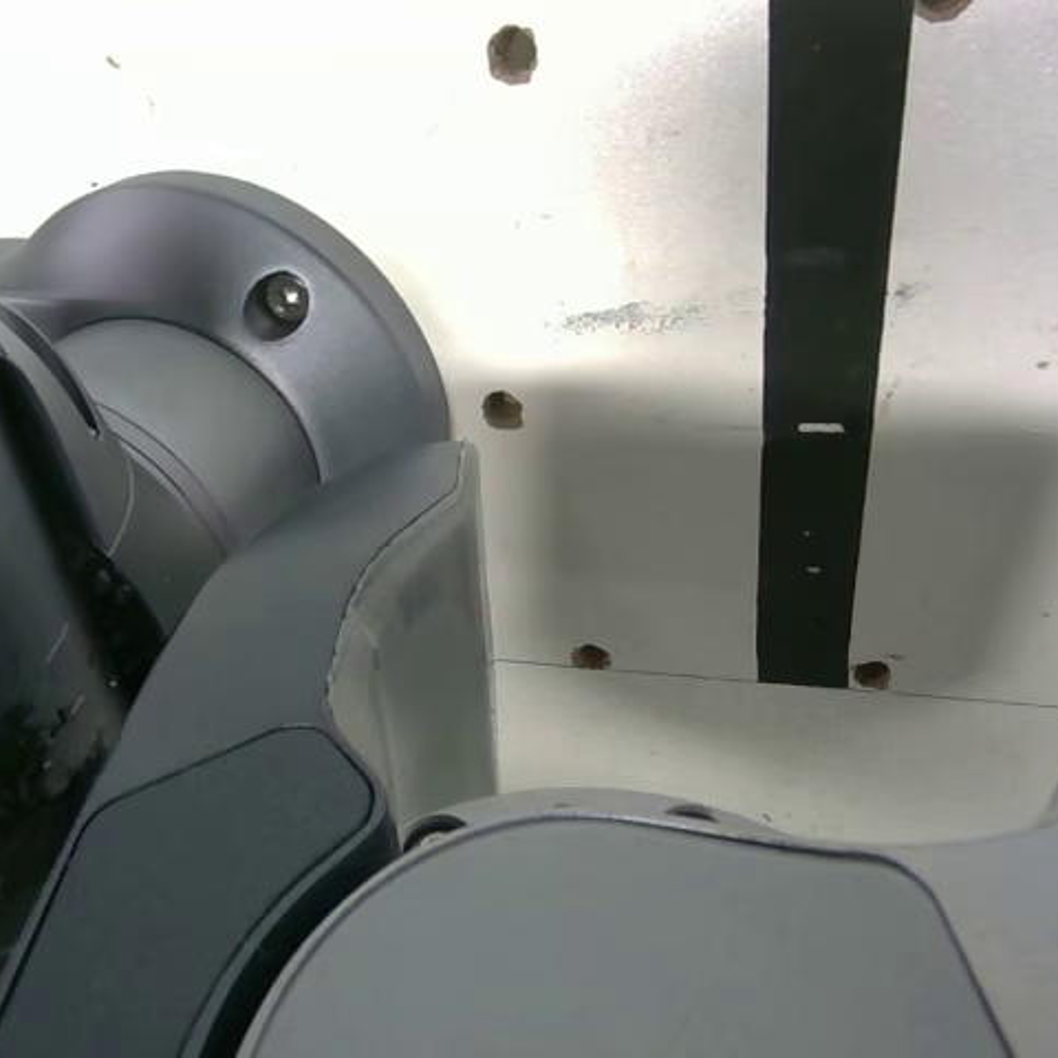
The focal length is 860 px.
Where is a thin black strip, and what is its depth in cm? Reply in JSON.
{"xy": [827, 333], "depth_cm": 15.4}
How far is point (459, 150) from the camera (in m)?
0.153
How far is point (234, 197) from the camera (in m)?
0.163
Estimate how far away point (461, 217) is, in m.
0.160
